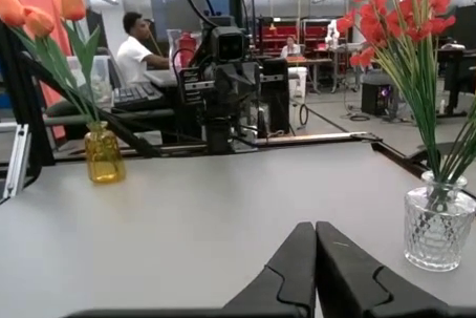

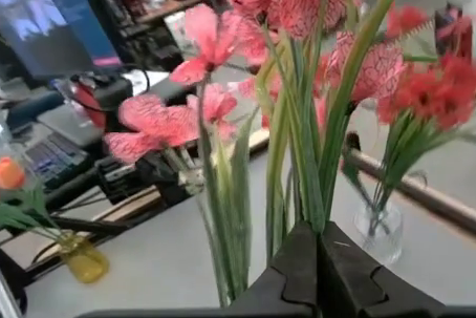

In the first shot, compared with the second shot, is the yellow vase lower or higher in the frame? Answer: higher
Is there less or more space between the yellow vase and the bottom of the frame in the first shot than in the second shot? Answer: more
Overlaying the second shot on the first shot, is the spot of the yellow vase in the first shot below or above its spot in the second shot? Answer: above
